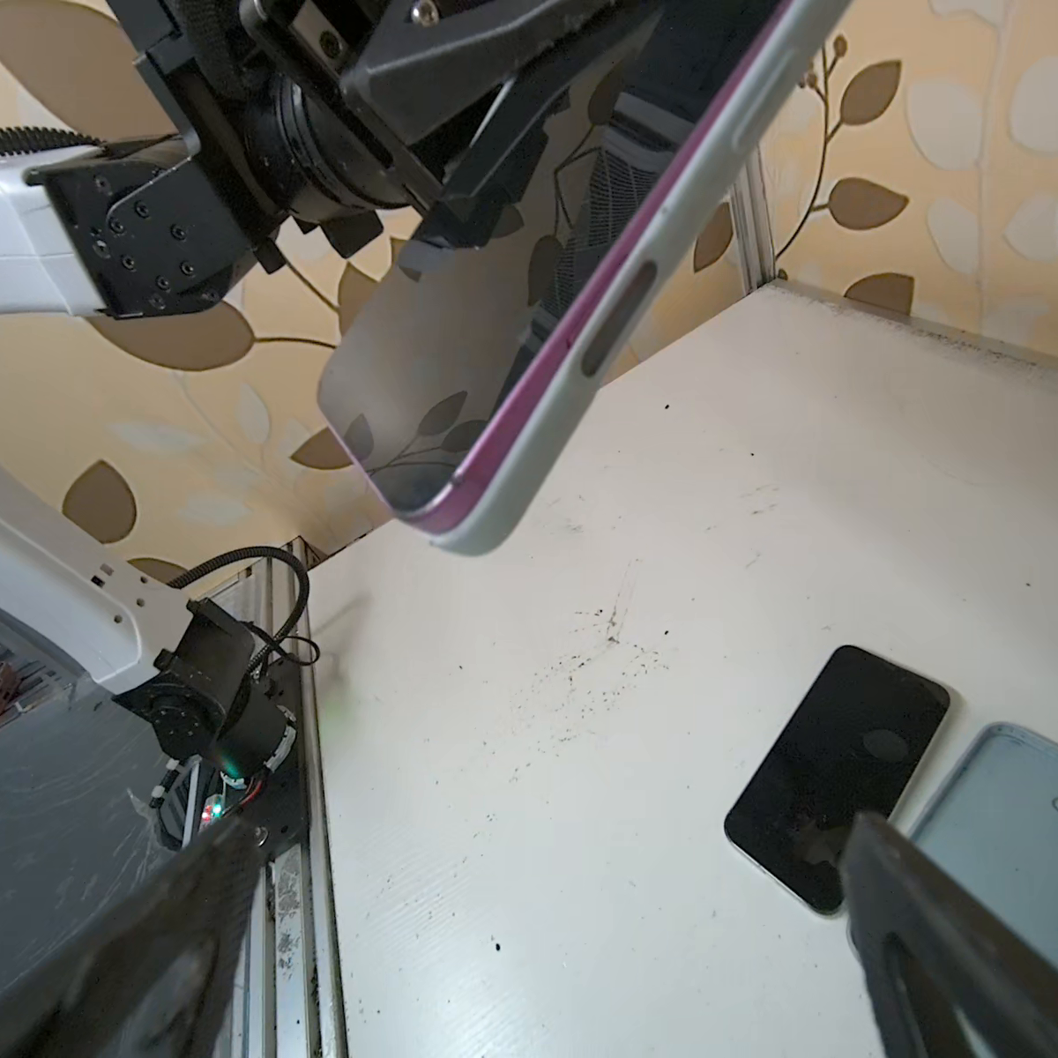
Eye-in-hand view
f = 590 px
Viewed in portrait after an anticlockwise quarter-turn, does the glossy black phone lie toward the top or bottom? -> top
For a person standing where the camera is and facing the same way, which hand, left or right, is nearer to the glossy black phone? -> right
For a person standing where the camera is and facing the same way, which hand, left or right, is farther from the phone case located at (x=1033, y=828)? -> left
